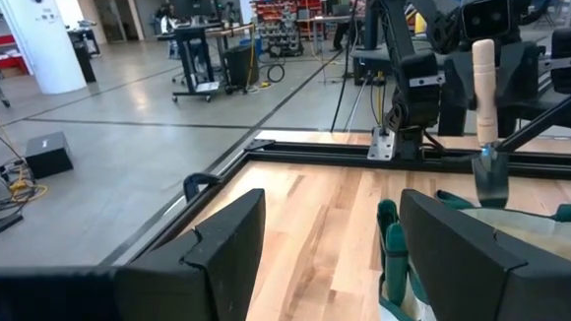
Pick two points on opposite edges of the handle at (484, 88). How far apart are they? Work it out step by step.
Physical span ≈ 9.3 cm
Endpoints: (482, 40), (488, 143)
Span in pixels = sqrt((488 - 482)^2 + (143 - 40)^2) = 103 px
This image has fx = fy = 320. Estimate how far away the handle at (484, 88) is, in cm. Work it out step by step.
Depth = focal length * physical span / span in pixels = 320 * 9.3 / 103 = 28.9 cm
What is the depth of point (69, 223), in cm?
207.1
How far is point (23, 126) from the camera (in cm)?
391.8
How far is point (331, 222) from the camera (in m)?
0.53
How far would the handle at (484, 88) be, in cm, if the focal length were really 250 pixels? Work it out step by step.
Depth = focal length * physical span / span in pixels = 250 * 9.3 / 103 = 22.6 cm
